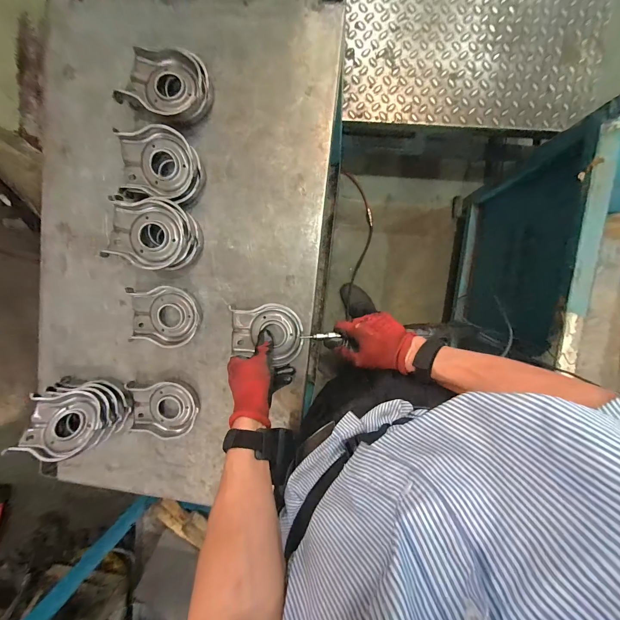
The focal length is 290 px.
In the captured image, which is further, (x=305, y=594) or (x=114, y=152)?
(x=114, y=152)

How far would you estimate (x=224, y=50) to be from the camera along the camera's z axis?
1.570ft

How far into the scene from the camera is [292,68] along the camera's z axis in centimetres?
45.8

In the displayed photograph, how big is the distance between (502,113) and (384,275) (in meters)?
0.616

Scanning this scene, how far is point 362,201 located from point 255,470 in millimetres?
1103

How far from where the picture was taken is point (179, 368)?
0.514 meters

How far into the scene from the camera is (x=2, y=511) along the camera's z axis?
1.387 meters

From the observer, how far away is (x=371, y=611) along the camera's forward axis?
21.6 centimetres

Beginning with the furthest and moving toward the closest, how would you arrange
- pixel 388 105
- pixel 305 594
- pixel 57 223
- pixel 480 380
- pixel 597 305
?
pixel 597 305
pixel 388 105
pixel 57 223
pixel 480 380
pixel 305 594

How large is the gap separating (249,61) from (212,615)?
27.55 inches

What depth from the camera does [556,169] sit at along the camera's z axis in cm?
64.9

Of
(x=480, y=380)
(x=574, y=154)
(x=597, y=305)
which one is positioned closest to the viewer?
(x=480, y=380)

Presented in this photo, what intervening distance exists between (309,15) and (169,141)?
0.969 ft

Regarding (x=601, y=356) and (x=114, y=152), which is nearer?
(x=114, y=152)

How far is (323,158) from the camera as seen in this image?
0.461 m

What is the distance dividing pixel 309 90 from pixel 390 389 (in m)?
0.474

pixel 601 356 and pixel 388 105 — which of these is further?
pixel 601 356

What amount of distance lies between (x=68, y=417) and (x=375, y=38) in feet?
3.926

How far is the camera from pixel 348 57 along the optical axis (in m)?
0.851

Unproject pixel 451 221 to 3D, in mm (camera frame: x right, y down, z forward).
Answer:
(566, -352, 1145)

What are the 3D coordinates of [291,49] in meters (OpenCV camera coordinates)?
(-0.030, -0.418, 0.459)

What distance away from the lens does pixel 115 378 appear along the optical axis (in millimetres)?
527

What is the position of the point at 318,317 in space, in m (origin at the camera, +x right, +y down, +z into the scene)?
(0.032, 0.030, 1.077)
